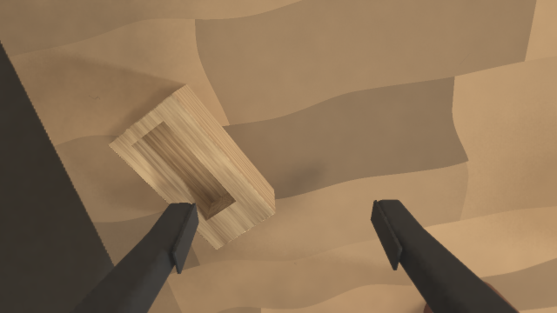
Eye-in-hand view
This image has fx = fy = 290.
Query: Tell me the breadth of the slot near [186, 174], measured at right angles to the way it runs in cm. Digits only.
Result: 2.0
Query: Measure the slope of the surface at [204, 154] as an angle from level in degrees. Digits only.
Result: 0
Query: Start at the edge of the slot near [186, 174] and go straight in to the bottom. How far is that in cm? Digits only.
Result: 1.7
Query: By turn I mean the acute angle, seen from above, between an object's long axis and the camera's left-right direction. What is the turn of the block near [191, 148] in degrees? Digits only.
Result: 55
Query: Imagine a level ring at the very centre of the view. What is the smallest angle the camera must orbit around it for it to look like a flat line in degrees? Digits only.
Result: 67
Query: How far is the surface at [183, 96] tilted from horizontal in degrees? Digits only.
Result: 90
